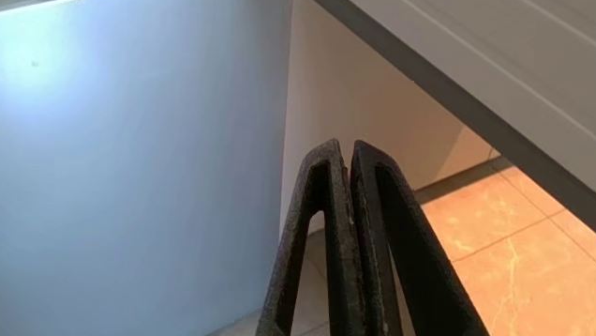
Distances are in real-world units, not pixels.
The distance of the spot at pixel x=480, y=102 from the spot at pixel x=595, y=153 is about 10.4 centimeters.
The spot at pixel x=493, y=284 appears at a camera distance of 136.4 centimeters.
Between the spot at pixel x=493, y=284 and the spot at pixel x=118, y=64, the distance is 99.3 centimeters.
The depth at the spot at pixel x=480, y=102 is 47.8 centimeters.
